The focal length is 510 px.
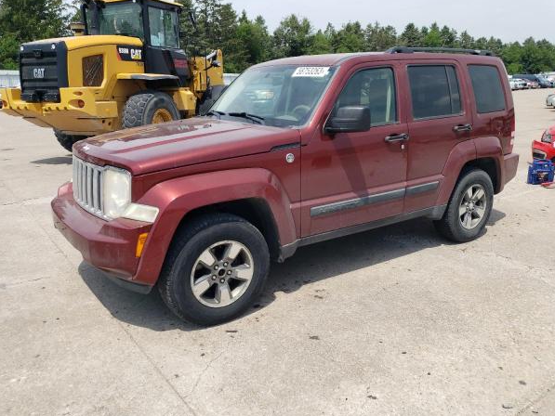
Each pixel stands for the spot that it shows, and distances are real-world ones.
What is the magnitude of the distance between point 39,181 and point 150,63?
350 cm

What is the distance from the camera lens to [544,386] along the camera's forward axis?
9.54ft

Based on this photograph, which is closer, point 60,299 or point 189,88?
point 60,299

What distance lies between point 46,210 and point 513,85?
59.1m

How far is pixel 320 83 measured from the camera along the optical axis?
4211 mm

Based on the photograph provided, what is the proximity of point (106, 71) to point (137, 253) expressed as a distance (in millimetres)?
7226

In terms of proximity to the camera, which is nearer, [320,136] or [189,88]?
[320,136]

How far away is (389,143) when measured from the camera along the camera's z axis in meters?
4.43

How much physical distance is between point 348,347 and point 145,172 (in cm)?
175

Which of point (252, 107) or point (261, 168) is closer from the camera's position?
point (261, 168)

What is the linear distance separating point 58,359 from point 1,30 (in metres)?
62.6

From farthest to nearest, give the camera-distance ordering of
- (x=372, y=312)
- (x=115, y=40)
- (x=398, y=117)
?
(x=115, y=40), (x=398, y=117), (x=372, y=312)

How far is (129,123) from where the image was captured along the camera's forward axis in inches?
365

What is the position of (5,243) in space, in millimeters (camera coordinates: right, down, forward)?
(-2901, 381, 5398)

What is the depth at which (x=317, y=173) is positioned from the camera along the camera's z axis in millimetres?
4024

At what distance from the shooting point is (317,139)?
3.98m

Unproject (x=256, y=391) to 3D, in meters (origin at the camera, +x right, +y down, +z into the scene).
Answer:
(-0.12, 1.05, 2.88)

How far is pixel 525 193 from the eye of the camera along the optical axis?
767 cm

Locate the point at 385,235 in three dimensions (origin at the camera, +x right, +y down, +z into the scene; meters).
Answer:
(1.22, 0.31, 5.70)

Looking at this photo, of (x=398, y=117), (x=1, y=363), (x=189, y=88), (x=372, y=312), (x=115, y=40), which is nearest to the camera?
(x=1, y=363)

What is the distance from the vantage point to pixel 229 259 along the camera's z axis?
141 inches

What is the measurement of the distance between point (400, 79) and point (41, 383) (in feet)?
12.1

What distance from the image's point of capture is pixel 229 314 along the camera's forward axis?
364 centimetres
